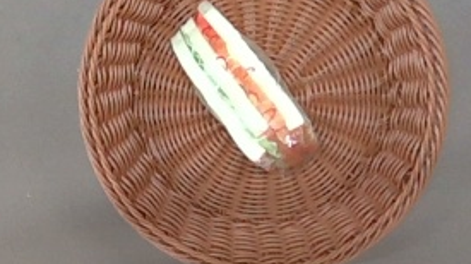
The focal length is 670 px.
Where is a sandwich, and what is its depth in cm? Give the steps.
Location: (242, 84)
Edge pixels: (211, 109), (270, 65)
Apparent size = √((270 − 211)² + (109 − 65)²) = 74 px
Real size ≈ 5.3 cm
Depth = focal length × real size / apparent size = 670 × 5.3 / 74 = 48.0 cm
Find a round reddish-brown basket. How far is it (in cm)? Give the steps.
Location: (141, 127)
Edge pixels: (79, 93), (447, 93)
Apparent size = 447 − 79 = 368 px
Real size ≈ 29.0 cm
Depth = focal length × real size / apparent size = 670 × 29.0 / 368 = 52.8 cm
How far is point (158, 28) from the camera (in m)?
0.556
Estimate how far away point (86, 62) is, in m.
0.522
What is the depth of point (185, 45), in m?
0.525
